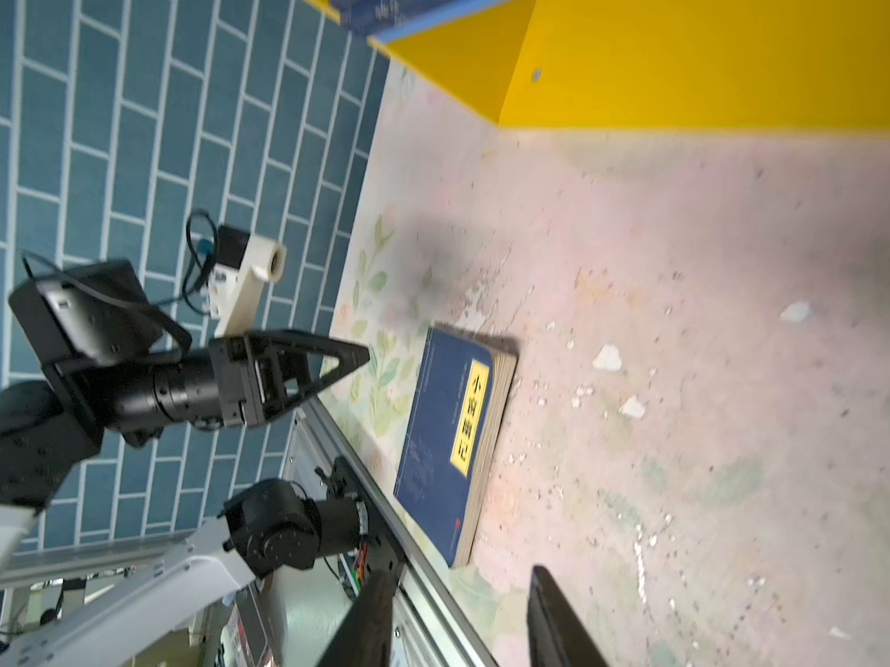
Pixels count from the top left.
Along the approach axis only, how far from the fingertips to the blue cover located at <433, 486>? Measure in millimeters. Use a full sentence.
The forward offset of the blue cover located at <433, 486> from the gripper's fingertips along the approach axis is 230 millimeters.
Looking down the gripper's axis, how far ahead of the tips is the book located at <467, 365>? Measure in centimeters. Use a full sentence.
The fingertips would come level with the book located at <467, 365> after a forward move of 25.4 centimeters.
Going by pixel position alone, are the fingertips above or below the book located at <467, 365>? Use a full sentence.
The fingertips appear below the book located at <467, 365> in the image.
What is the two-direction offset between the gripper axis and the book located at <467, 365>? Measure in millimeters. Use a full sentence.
The sideways and vertical offset from the gripper's axis to the book located at <467, 365> is 19 millimeters right and 74 millimeters down.
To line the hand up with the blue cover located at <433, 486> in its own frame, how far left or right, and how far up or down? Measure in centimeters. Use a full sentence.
The sideways and vertical offset from the gripper's axis to the blue cover located at <433, 486> is 1.4 centimeters left and 18.5 centimeters down.
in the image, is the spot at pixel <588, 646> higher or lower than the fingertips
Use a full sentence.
The spot at pixel <588, 646> is lower in the image.
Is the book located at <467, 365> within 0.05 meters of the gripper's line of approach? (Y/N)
N.
